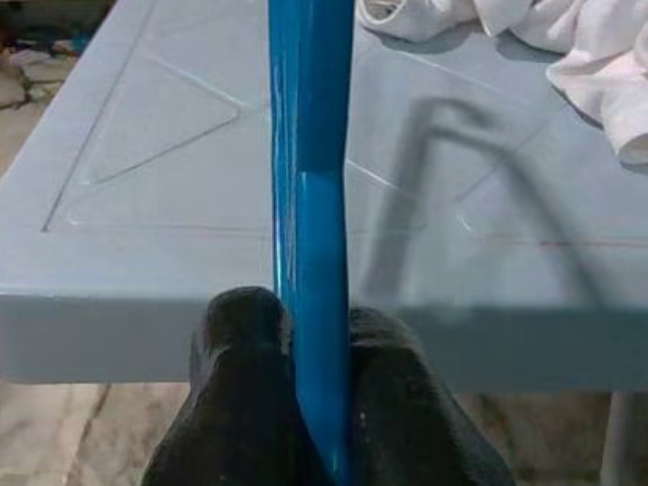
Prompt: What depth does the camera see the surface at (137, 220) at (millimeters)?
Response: 219 mm

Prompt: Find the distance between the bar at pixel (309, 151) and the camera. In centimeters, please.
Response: 7.8 cm

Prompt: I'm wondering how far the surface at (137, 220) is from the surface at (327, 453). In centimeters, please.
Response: 17.0 cm

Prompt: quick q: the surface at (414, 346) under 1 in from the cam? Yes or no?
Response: no

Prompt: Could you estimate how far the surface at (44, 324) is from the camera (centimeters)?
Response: 19.6 cm

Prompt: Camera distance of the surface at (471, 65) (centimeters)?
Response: 35.7 cm

